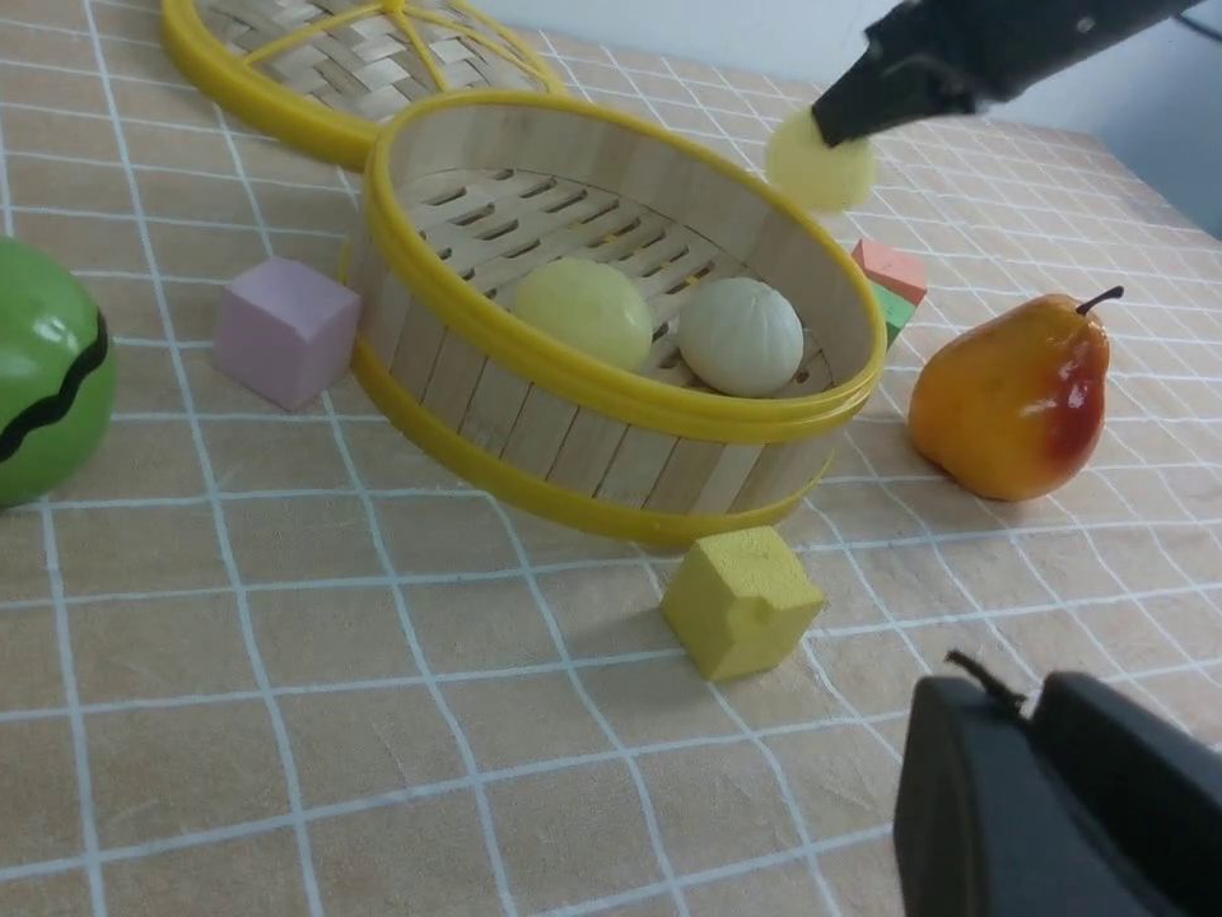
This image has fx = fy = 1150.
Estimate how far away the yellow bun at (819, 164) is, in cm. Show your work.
True size ≈ 5.5 cm
Edge pixels: (771, 141), (871, 190)
Apparent size = √((871 − 771)² + (190 − 141)²) = 111 px
Distance = focal length × true size / apparent size = 1150 × 5.5 / 111 = 57.0 cm
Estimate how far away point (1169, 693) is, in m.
0.458
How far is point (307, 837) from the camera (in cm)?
28.8
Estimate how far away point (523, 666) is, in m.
0.355
